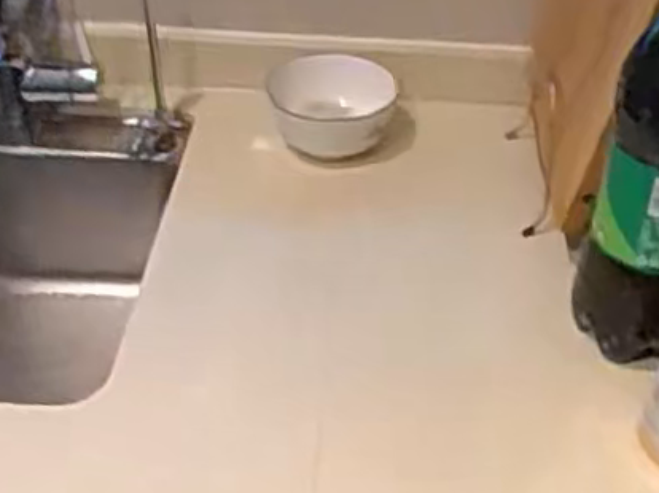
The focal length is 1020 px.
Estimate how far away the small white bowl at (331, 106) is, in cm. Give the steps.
Edges: (267, 95), (397, 95)
Actual size ≈ 12.9 cm
Size in the image = 397 - 267 = 130 px
Depth = focal length × actual size / size in the image = 1020 × 12.9 / 130 = 101.2 cm
